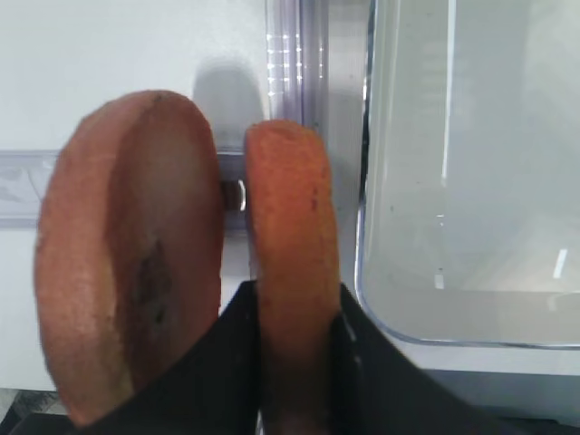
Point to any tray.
453,181
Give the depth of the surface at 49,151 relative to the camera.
18.3 centimetres
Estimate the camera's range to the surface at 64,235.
8.7 centimetres
